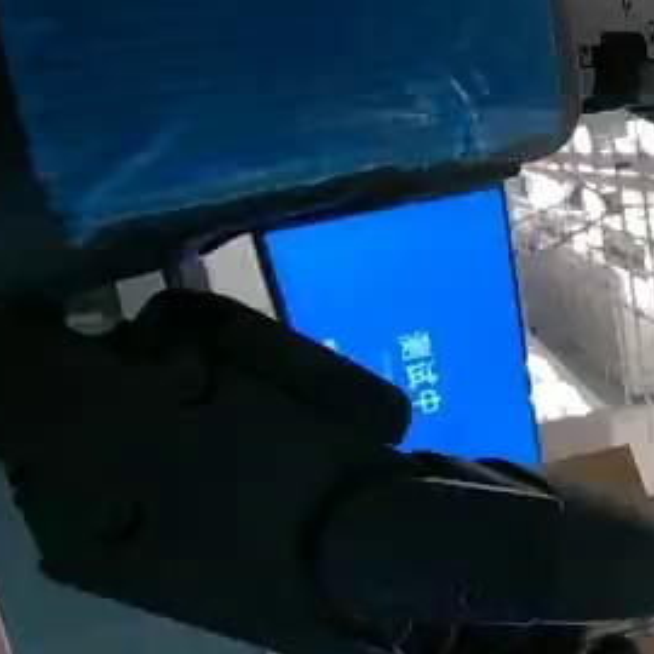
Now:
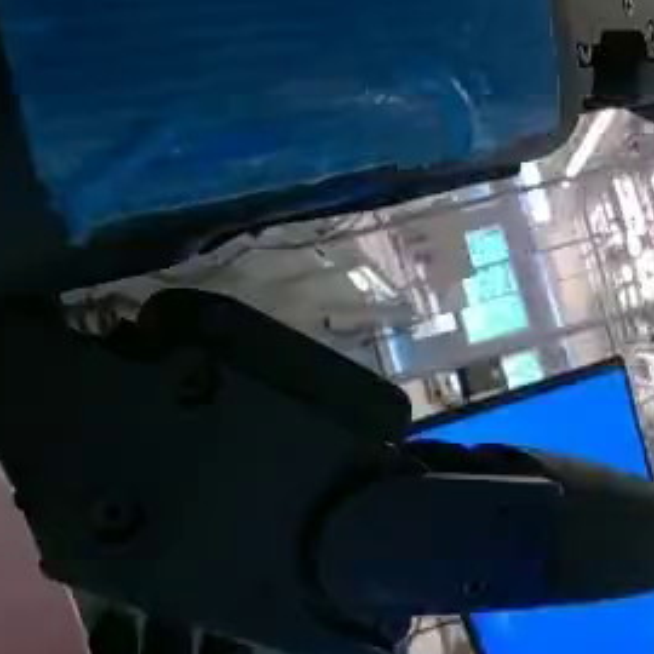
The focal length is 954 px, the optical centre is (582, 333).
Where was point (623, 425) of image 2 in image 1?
[498, 245]
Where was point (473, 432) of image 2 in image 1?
[338, 236]
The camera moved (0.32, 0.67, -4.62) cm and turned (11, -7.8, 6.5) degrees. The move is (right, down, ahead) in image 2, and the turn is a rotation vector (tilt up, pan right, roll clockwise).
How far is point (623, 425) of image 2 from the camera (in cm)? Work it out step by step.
Same point in image 1: (498, 245)
Lens distortion: small
With the camera's turn undone = (498, 245) rotated by (-11, 7.8, -6.5) degrees = (629, 431)
Shift in x = 629 − 623 = 6 px, too small to triangulate
Depth ≈ 148.8 cm
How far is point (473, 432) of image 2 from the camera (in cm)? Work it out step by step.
Same point in image 1: (338, 236)
Lens distortion: small
With the camera's turn undone = (338, 236) rotated by (-11, 7.8, -6.5) degrees = (474, 440)
Shift in y = 440 − 432 = 8 px, too small to triangulate
Depth ≈ 145.8 cm
